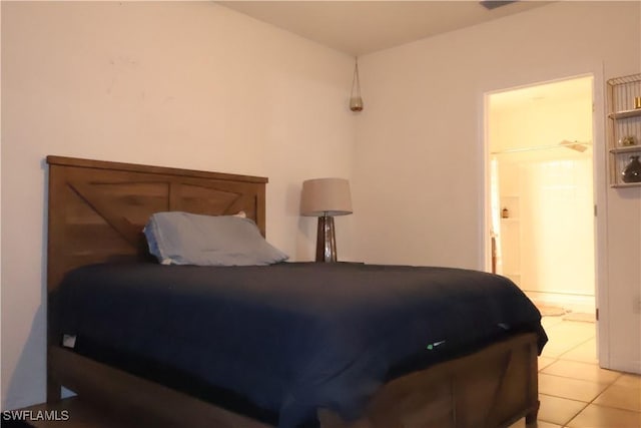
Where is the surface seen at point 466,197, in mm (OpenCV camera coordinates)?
(1174, -129, 3977)

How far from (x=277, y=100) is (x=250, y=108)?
30 centimetres

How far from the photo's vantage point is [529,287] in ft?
20.5

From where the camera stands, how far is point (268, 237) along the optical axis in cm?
385

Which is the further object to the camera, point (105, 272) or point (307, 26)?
point (307, 26)

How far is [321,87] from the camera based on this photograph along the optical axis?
4.32 meters

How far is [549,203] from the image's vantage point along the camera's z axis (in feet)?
20.1

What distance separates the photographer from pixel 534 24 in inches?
144

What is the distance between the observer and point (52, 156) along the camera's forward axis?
2.57 meters

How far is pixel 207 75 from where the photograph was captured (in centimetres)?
345

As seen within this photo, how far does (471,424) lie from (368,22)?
3.06 metres

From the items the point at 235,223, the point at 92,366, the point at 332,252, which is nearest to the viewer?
the point at 92,366

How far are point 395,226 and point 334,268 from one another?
185 cm

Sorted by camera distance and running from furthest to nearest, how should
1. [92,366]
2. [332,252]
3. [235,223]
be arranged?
[332,252], [235,223], [92,366]

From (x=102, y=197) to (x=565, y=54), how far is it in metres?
3.24

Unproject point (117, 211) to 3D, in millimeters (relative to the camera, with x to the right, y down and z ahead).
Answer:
(-1159, -11, 2822)

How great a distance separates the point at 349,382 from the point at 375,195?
325 cm

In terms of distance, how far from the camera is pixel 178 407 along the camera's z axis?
1.72 meters

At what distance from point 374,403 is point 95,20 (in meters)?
2.62

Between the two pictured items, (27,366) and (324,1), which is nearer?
(27,366)

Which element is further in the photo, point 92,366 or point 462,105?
point 462,105

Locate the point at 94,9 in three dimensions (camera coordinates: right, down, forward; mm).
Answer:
(-1298, -1174, 2838)

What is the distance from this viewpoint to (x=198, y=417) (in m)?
1.63
